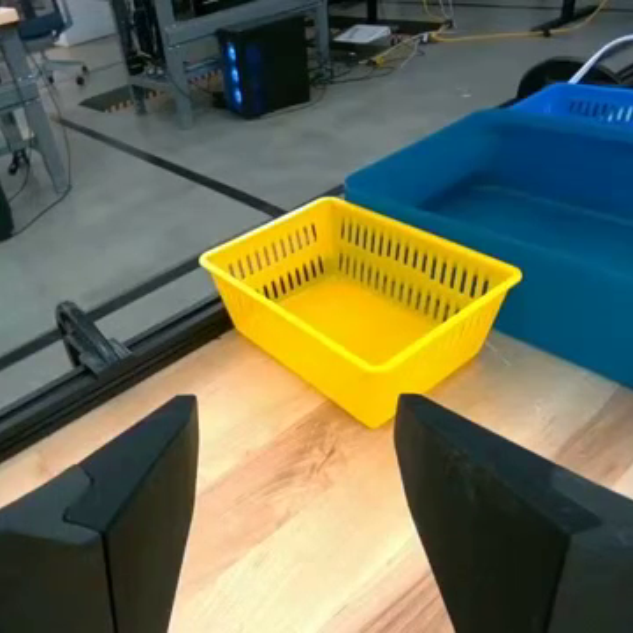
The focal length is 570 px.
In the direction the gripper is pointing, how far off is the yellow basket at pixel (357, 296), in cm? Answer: 27.7 centimetres
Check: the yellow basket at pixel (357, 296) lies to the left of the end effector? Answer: Nope
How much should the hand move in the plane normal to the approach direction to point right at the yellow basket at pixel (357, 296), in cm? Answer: Right 6.3 centimetres, down 6.1 centimetres
